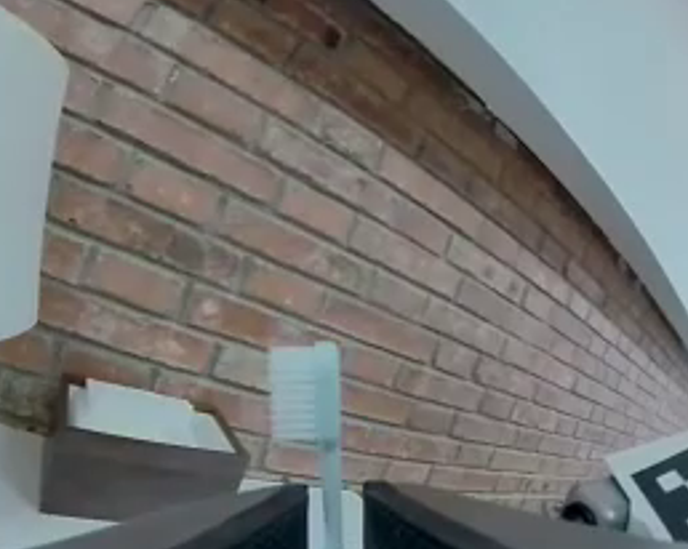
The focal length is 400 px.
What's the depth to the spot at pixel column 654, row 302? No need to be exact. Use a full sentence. The distance from the camera to the spot at pixel column 654, row 302 is 118 centimeters.
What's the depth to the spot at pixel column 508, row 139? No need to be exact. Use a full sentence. The distance from the camera to the spot at pixel column 508, row 139 is 70 centimeters.
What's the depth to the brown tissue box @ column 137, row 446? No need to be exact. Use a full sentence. The distance from the camera to the brown tissue box @ column 137, row 446 is 33 centimeters.
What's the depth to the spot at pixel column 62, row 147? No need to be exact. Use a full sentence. The distance from the camera to the spot at pixel column 62, row 147 is 38 centimeters.
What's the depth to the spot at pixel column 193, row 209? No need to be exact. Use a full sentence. The distance from the camera to the spot at pixel column 193, row 209 is 46 centimeters.
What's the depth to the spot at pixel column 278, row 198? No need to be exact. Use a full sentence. The distance from the camera to the spot at pixel column 278, row 198 is 51 centimeters.
